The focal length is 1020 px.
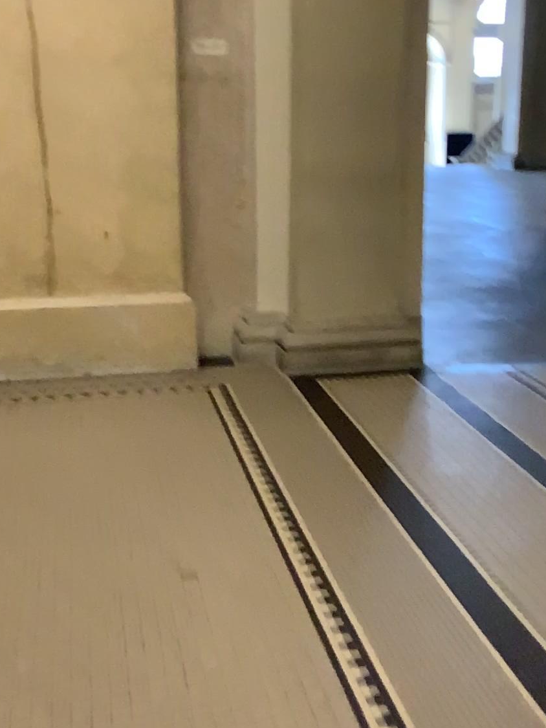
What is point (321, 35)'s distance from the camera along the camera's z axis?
4816mm

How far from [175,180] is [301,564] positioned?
2470 mm

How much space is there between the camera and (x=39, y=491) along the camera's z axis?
3668mm

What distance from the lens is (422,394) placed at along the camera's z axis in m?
4.75

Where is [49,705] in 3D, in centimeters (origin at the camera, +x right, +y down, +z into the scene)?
(-51, 78, 243)

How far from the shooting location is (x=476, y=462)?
391cm

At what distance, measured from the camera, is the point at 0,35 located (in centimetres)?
467

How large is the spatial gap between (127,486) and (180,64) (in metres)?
2.19

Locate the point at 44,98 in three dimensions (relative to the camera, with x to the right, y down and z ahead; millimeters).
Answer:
(-1070, -1245, 4778)

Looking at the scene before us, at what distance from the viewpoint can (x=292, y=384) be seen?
489cm

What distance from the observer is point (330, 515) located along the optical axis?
11.2ft

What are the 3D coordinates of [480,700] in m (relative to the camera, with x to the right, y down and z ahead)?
(0.49, 0.78, 2.42)

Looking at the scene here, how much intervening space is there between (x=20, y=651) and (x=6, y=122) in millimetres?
2880

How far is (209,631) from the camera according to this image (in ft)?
8.92

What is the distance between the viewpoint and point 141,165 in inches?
194
